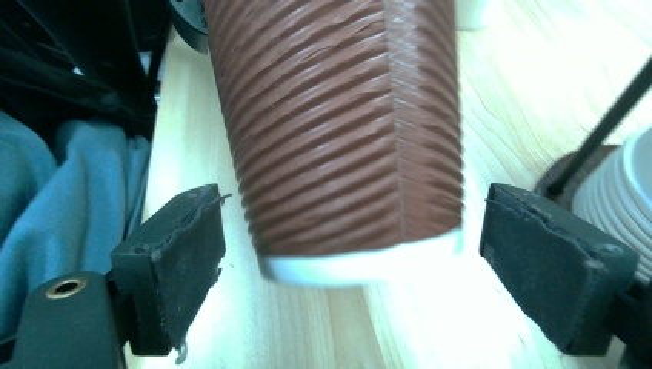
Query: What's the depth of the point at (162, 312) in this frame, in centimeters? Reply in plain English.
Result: From the viewpoint of this photo, the point at (162, 312) is 6.5 centimeters away.
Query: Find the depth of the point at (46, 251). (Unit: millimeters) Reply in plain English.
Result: From where the picture was taken, the point at (46, 251) is about 165 millimeters away.
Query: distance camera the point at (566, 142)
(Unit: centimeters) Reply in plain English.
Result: Seen from the camera, the point at (566, 142) lies at a depth of 21.8 centimeters.
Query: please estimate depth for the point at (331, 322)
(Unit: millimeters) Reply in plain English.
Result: The z-distance from the camera to the point at (331, 322) is 178 millimeters.
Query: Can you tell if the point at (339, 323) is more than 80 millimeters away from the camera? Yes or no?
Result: Yes
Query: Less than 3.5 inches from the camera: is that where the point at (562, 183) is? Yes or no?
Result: No
